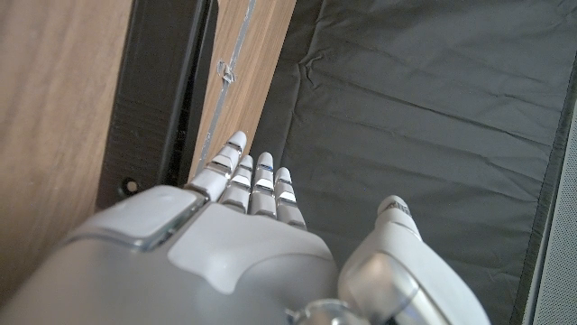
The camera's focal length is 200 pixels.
Report the depth value at the stapler at pixel (153, 108). Close to 0.127 m.
depth from camera for the spot at pixel (384, 158) Around 0.560 m.
Which one is less deep in the scene, the spot at pixel (444, 162) or the spot at pixel (244, 39)? The spot at pixel (244, 39), I think.
Let me know the depth of the spot at pixel (288, 81). Somewhere near 0.551 m.
How far back from the lens is the spot at pixel (513, 296)? The camera is 0.578 m from the spot at pixel (513, 296).
Between the stapler at pixel (153, 108) and the spot at pixel (221, 132), what's the distance? Best guess: 0.184 m.
How far apart are the spot at pixel (244, 39) and the spot at pixel (288, 81) in real space, point to point? The distance is about 0.268 m.
